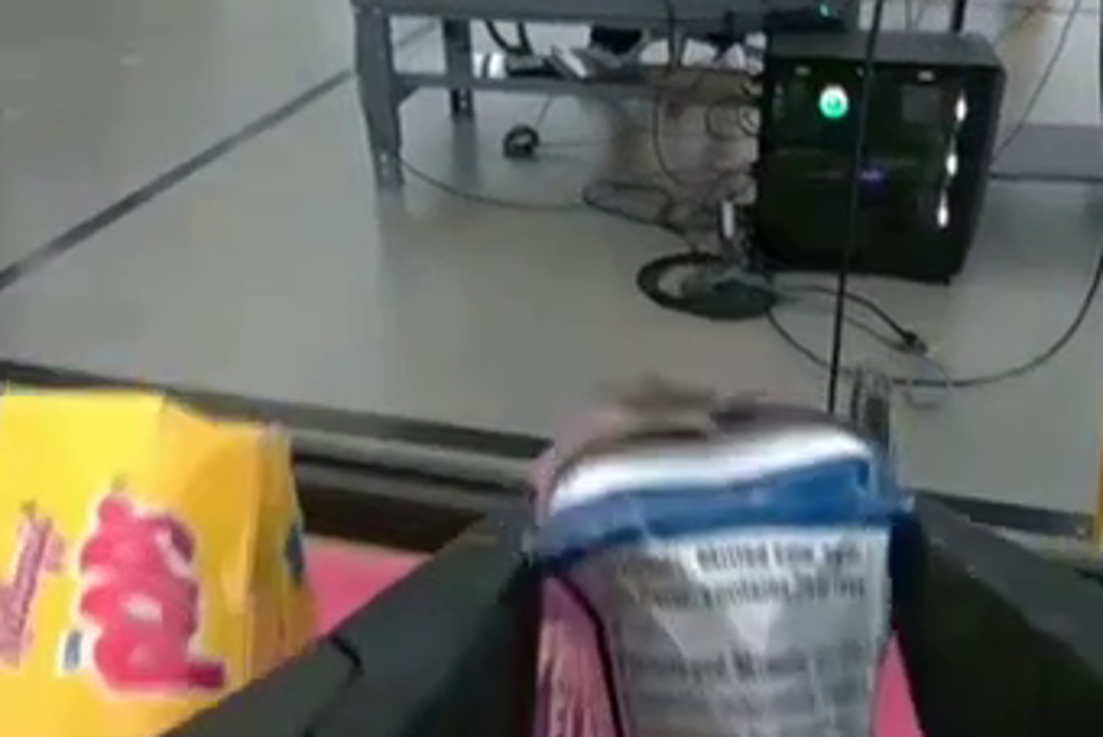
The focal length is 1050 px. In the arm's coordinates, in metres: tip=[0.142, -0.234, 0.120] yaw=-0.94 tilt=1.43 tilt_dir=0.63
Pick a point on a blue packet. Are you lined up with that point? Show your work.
Blue packet: pixel (702, 650)
Spot straight below the gripper: (713, 542)
Error right in the image ≈ -0.003 m
Error up in the image ≈ -0.019 m
Image right, in the arm's axes = (cos(yaw), sin(yaw)) = (cos(-0.94), sin(-0.94)) = (0.590, -0.808)
Image up, in the arm's axes = (-sin(yaw), cos(yaw)) = (0.808, 0.590)
Move = error right · image right + error up · image up = -0.003 · (0.590, -0.808) + (-0.019) · (0.808, 0.590) = (-0.017, -0.009) m
New position = tip + move = (0.142, -0.234) + (-0.017, -0.009) = (0.125, -0.243) m
Length of the move = √((-0.017)² + (-0.009)²) = 0.019 m
Lined up (within 0.02 m)? 0.019 < 0.02, so yes
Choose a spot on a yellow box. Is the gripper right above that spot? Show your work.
Yellow box: pixel (102, 582)
Spot straight below the gripper: (713, 542)
Error right in the image ≈ -0.055 m
Error up in the image ≈ -0.017 m
Image right, in the arm's axes = (cos(yaw), sin(yaw)) = (cos(-0.94), sin(-0.94)) = (0.590, -0.808)
Image up, in the arm's axes = (-sin(yaw), cos(yaw)) = (0.808, 0.590)
Move = error right · image right + error up · image up = -0.055 · (0.590, -0.808) + (-0.017) · (0.808, 0.590) = (-0.046, 0.034) m
New position = tip + move = (0.142, -0.234) + (-0.046, 0.034) = (0.096, -0.200) m
Length of the move = √((-0.046)² + 0.034²) = 0.057 m
Lined up (within 0.02 m)? 0.057 ≥ 0.02, so no
